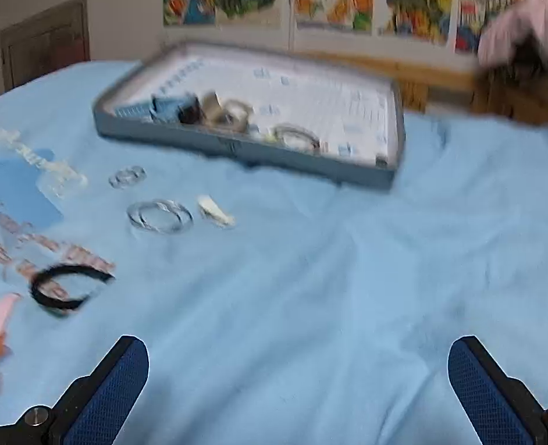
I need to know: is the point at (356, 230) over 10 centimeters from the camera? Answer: Yes.
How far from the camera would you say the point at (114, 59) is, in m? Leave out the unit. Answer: 1.417
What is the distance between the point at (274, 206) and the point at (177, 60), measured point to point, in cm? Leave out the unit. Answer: 36.4
